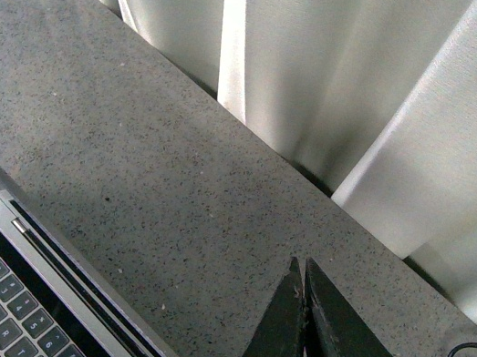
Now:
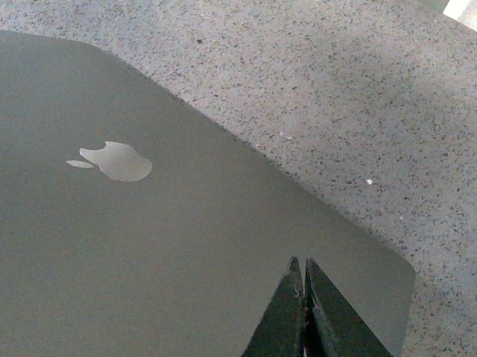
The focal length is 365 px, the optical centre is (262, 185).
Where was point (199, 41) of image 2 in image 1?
[106, 199]
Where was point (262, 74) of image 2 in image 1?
[157, 242]
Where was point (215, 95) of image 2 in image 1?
[109, 259]
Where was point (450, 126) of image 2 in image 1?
hidden
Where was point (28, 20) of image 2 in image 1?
out of view
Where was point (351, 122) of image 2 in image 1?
[229, 303]
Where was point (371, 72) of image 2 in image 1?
[257, 252]
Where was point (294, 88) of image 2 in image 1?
[184, 261]
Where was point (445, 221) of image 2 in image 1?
out of view
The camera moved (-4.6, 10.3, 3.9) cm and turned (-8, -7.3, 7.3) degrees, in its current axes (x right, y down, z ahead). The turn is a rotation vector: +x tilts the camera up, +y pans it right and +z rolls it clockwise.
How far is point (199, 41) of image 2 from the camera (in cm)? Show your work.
Same point in image 1: (106, 199)
Lens distortion: small
Without the rotation = (106, 199) rotated by (8, 7.3, -7.3) degrees = (158, 165)
Shift in y = 165 - 41 = 124 px
Pixels from centre = 165 - 185 = -20 px
Depth = (focal length · move down - pixels from centre · move ahead) / shift = (365 · 10.3 - (-20) · 3.9) / 124 = (3759.5 - (-78)) / 124 = 3837.5 / 124 = 30.9 cm
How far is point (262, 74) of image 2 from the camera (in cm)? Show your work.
Same point in image 1: (157, 242)
Lens distortion: small
Without the rotation = (157, 242) rotated by (8, 7.3, -7.3) degrees = (211, 199)
Shift in y = 199 - 74 = 125 px
Pixels from centre = 199 - 185 = 14 px
Depth = (focal length · move down - pixels from centre · move ahead) / shift = (365 · 10.3 - 14 · 3.9) / 125 = (3759.5 - 54.6) / 125 = 3704.9 / 125 = 29.6 cm
